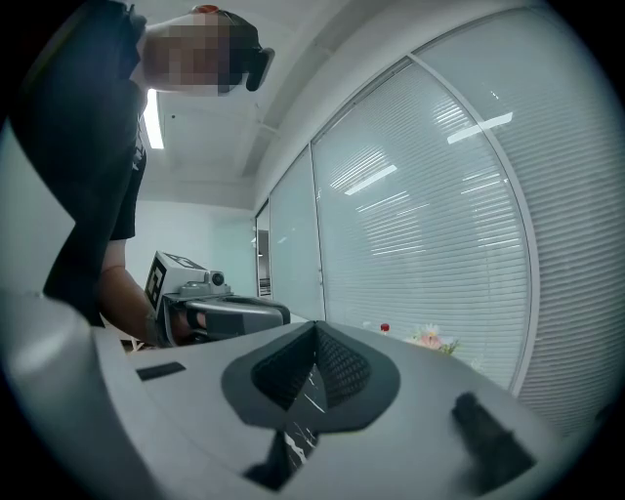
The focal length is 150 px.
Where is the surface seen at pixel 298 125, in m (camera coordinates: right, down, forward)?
(-0.200, -1.614, 1.591)

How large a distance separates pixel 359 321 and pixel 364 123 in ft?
4.389

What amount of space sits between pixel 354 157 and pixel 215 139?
3.124 m

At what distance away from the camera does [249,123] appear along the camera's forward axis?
2.010 metres

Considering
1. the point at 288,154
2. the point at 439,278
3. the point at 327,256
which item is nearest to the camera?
the point at 439,278

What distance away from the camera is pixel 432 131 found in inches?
19.05

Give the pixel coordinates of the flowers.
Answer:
[430,338]

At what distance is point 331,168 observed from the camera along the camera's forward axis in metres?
1.105

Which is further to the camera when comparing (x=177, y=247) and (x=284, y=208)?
(x=177, y=247)

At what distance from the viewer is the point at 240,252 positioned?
3057mm

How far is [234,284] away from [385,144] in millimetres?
3345

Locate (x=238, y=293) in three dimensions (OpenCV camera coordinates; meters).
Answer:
(-1.608, 0.959, 2.901)

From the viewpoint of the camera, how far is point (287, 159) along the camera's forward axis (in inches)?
69.98

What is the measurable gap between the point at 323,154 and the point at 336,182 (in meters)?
0.376

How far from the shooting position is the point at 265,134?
2345 mm

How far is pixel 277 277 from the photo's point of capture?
187.0 cm

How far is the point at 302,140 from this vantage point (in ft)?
4.853

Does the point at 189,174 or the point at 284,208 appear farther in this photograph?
the point at 189,174
